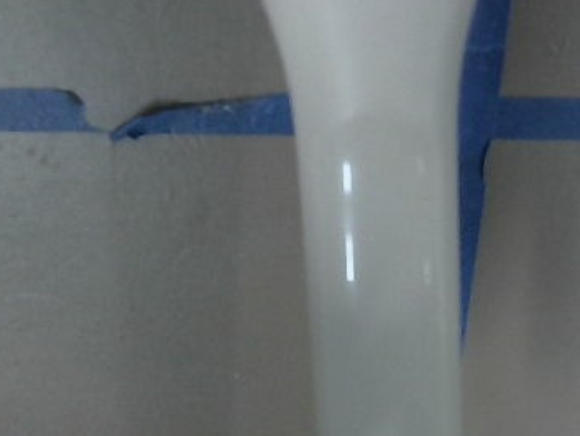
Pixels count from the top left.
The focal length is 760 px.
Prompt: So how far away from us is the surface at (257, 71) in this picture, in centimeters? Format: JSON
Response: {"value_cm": 16.3}

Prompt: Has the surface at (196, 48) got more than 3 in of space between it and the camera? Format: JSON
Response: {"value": true}

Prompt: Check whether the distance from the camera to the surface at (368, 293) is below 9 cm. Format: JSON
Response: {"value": false}

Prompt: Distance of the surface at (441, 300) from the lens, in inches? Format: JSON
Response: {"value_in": 4.6}

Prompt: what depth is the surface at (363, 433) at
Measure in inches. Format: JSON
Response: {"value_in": 4.8}

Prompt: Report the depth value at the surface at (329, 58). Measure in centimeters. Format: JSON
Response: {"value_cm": 11.0}

